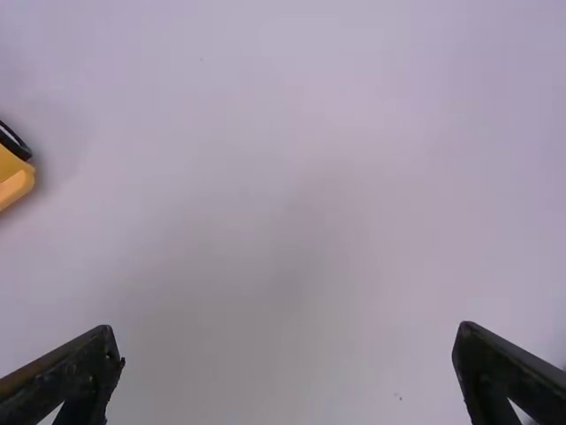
In this image, the depth of point (x=63, y=408) is roughly 8cm.
Out of point (x=201, y=111) and point (x=490, y=78), closest to the camera is point (x=201, y=111).
Relative to the camera, point (x=391, y=129) sits at a depth of 22cm.
The distance from the camera to point (x=262, y=263) is 19cm.
Between point (x=535, y=93) and point (x=362, y=183), the more distant from the lens is point (x=535, y=93).
The direct distance between point (x=201, y=111) and point (x=262, y=263) works out to 9cm.
